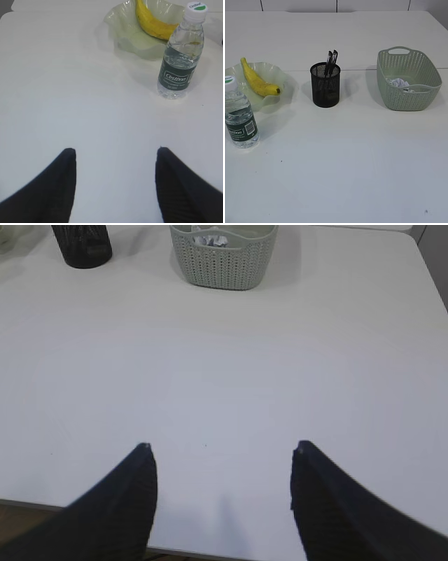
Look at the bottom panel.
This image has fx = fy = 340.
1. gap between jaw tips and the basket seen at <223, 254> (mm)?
Approx. 406 mm.
